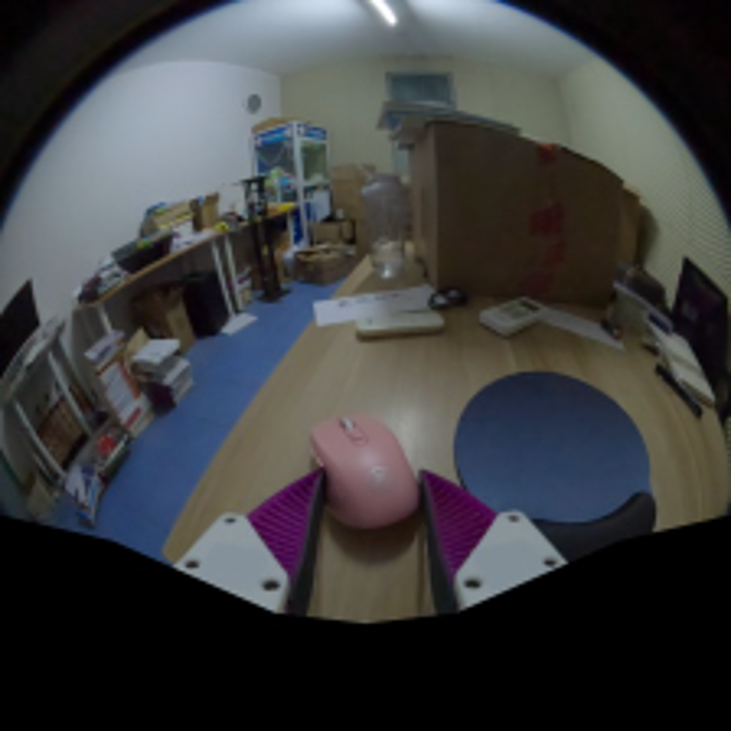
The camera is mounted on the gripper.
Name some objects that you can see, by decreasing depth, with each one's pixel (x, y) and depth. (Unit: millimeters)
1. large cardboard box: [327, 230], 2932 mm
2. large cardboard box: [321, 262], 2548 mm
3. black computer tower: [203, 298], 1845 mm
4. large cardboard box: [158, 311], 1592 mm
5. book stack: [164, 373], 1276 mm
6. clear plastic bottle: [386, 200], 484 mm
7. white paper sheet: [334, 311], 456 mm
8. white keyboard: [416, 321], 386 mm
9. large cardboard box: [497, 213], 386 mm
10. white paper sheet: [585, 327], 382 mm
11. white calculator: [510, 318], 377 mm
12. blue round mouse pad: [540, 445], 212 mm

